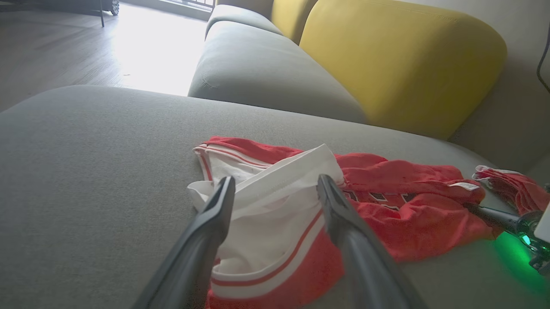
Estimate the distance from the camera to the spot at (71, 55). 117.2 cm.
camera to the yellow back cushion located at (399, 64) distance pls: 64.2 cm.
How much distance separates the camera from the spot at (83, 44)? 130.6 cm.
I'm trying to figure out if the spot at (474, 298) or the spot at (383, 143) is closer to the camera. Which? The spot at (474, 298).
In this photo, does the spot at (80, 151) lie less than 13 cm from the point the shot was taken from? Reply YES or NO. NO.
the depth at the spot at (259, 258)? 15.3 cm.
